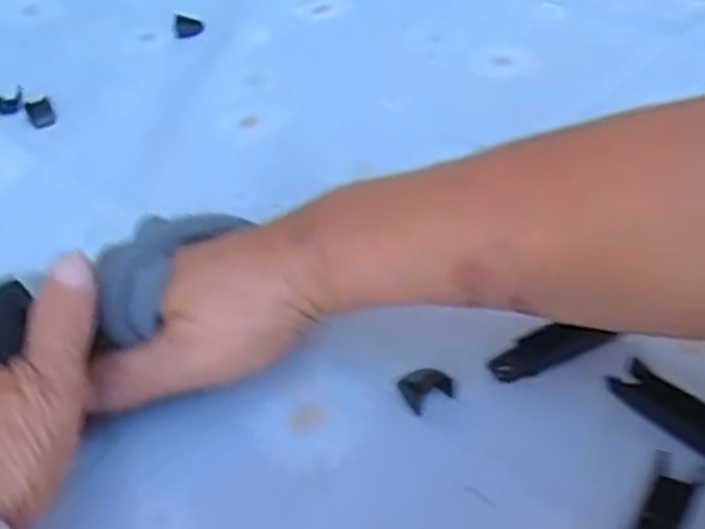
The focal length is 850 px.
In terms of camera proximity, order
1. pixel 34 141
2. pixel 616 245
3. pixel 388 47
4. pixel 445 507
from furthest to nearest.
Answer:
pixel 388 47, pixel 34 141, pixel 445 507, pixel 616 245

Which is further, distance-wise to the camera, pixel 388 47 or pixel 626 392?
pixel 388 47

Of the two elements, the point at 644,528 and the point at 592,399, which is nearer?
the point at 644,528

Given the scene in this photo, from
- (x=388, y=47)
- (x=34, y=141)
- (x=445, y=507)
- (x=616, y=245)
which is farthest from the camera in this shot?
(x=388, y=47)

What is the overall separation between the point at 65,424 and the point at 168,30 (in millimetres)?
445

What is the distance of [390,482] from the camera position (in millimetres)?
326

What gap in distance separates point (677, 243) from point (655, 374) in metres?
0.084

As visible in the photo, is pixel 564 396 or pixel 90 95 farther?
pixel 90 95

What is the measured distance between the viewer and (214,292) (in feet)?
1.049

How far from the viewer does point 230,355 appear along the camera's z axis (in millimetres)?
320

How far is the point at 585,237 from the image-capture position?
28.4 centimetres

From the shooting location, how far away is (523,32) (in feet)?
1.951

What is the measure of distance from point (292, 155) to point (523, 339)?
20.2 cm

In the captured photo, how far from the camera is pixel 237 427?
0.344 m

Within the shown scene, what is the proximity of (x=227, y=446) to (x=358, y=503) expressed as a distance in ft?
0.190

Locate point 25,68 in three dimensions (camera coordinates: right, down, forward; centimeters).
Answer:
(-24.2, -14.5, 62.6)

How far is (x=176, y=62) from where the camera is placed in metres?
0.601

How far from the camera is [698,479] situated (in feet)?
1.012

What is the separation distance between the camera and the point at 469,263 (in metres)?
0.302

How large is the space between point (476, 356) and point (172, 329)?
128 mm

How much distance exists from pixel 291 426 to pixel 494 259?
11.1 centimetres

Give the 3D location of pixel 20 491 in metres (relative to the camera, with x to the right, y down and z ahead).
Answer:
(-0.099, 0.068, 0.254)

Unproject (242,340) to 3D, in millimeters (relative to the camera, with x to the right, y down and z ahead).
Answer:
(-41, 28, 320)
